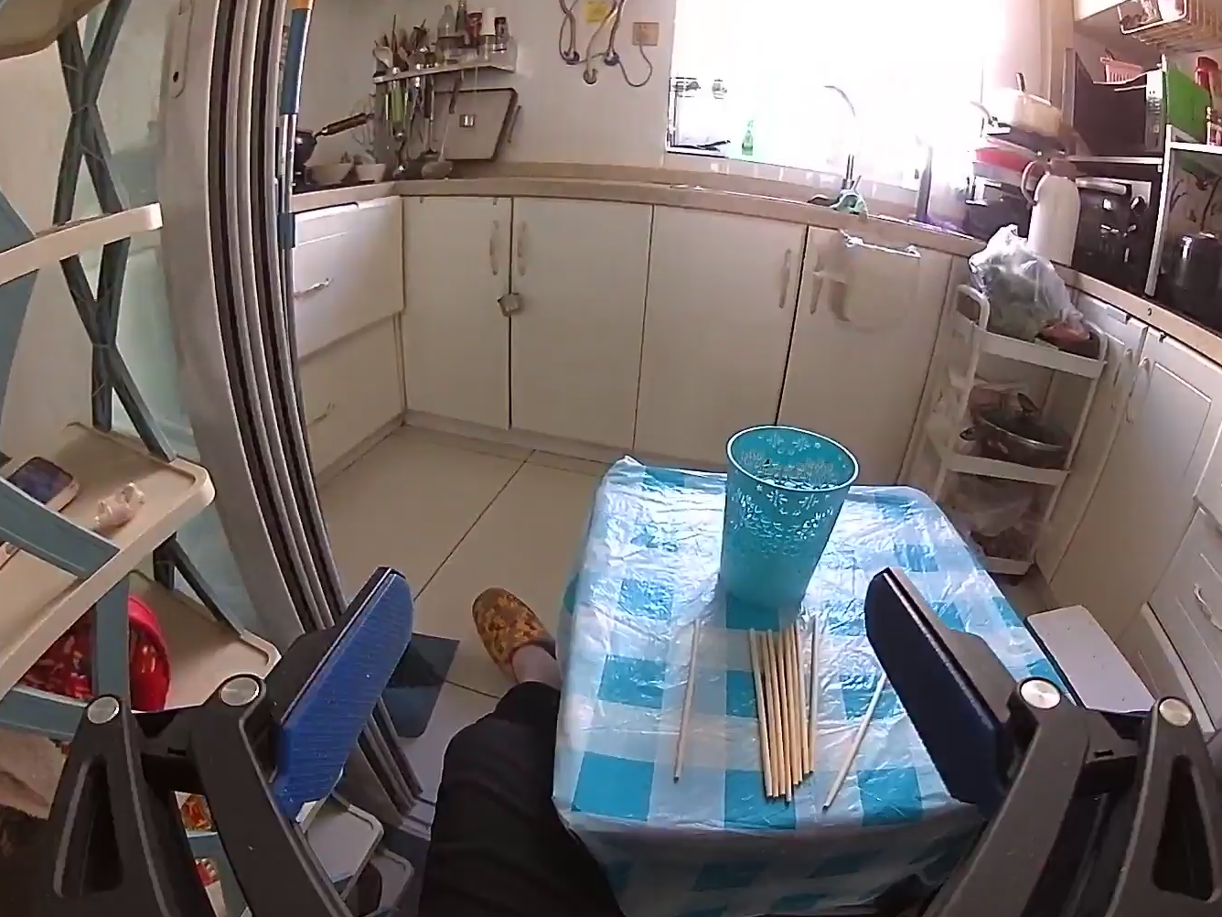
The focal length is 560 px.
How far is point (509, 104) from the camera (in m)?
1.71
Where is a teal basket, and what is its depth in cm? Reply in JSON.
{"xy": [758, 548], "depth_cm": 53.0}
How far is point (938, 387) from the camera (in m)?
1.25
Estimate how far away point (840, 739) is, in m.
0.40
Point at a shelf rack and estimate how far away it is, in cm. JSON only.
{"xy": [971, 338], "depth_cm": 103.7}
